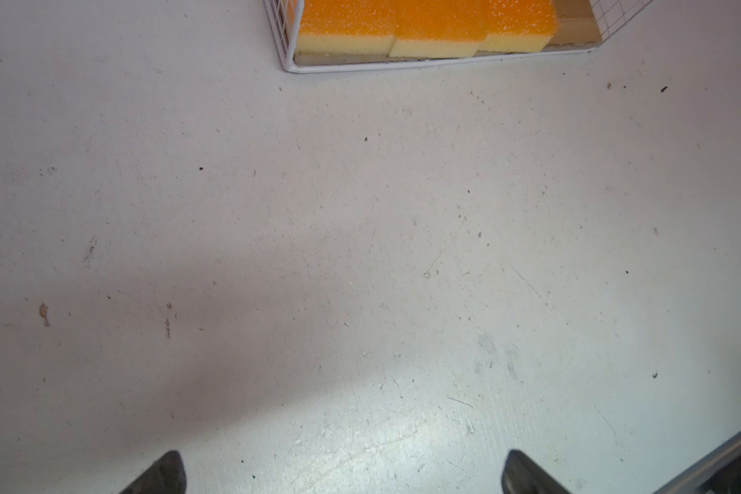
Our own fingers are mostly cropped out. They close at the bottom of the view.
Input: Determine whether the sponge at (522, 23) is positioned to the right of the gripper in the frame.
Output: yes
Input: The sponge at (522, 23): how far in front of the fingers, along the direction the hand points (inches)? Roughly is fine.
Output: approximately 9 in
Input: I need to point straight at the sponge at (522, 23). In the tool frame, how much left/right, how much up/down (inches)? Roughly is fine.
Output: 5 in right; 6 in up
